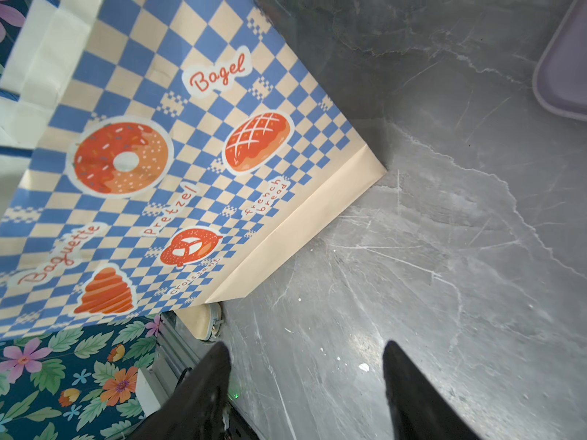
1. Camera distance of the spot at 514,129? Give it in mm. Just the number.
215
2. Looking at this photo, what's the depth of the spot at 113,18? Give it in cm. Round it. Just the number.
10
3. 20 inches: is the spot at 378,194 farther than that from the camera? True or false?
False.
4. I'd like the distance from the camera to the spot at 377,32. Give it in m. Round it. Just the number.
0.31
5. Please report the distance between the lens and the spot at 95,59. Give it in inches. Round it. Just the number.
4
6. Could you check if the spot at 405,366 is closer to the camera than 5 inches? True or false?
True.
